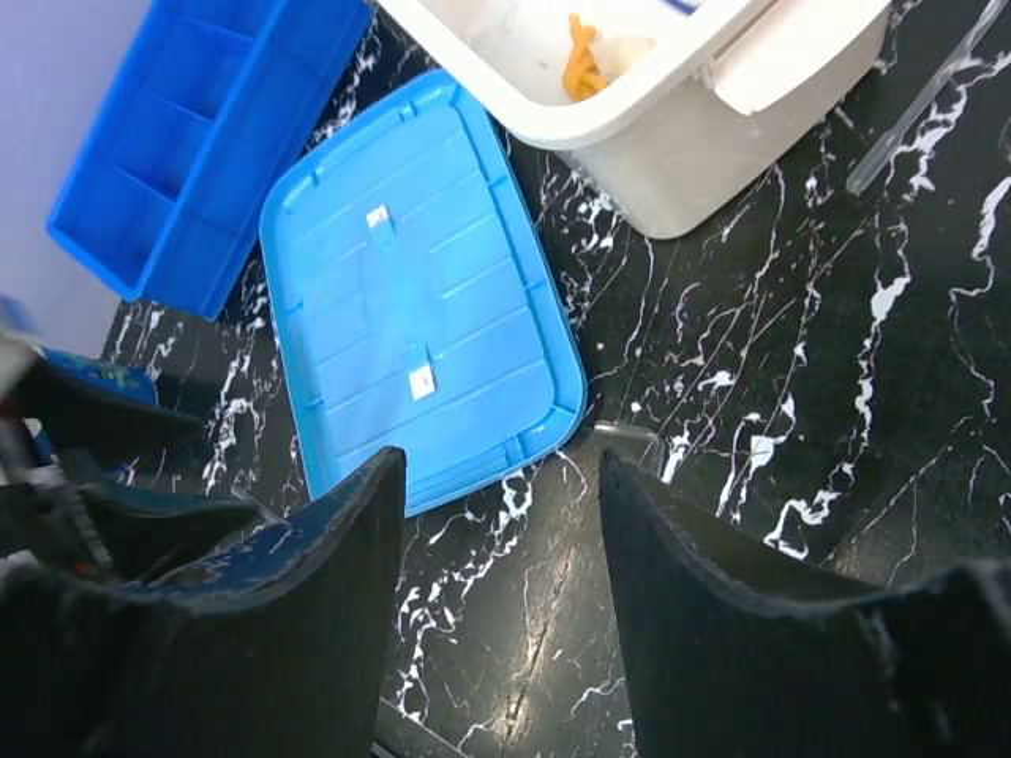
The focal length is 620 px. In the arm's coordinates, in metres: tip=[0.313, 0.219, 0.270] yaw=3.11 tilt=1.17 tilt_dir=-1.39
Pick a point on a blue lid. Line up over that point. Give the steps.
Blue lid: at (427, 338)
Where the gripper would land: (706, 510)
Offset right in the picture ≈ -0.191 m
Offset up in the picture ≈ 0.134 m
Picture right, in the arm's axes = (cos(yaw), sin(yaw)) = (cos(3.11), sin(3.11)) = (-1.000, 0.032)
Picture up, in the arm's axes = (-sin(yaw), cos(yaw)) = (-0.032, -1.000)
Move = offset right · picture right + offset up · picture up = -0.191 · (-1.000, 0.032) + 0.134 · (-0.032, -1.000) = (0.187, -0.140) m
Target = tip + move = (0.313, 0.219) + (0.187, -0.140) = (0.500, 0.079) m
Distance to move = √(0.187² + (-0.140)²) = 0.234 m
Lined up before moving (within 0.02 m)? 0.234 ≥ 0.02, so no
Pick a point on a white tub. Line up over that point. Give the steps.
White tub: at (743, 75)
Where the gripper would land: (706, 510)
Offset right in the picture ≈ 0.059 m
Offset up in the picture ≈ 0.167 m
Picture right, in the arm's axes = (cos(yaw), sin(yaw)) = (cos(3.11), sin(3.11)) = (-1.000, 0.032)
Picture up, in the arm's axes = (-sin(yaw), cos(yaw)) = (-0.032, -1.000)
Move = offset right · picture right + offset up · picture up = 0.059 · (-1.000, 0.032) + 0.167 · (-0.032, -1.000) = (-0.064, -0.165) m
Target = tip + move = (0.313, 0.219) + (-0.064, -0.165) = (0.249, 0.054) m
Distance to move = √((-0.064)² + (-0.165)²) = 0.177 m
Lined up before moving (within 0.02 m)? 0.177 ≥ 0.02, so no
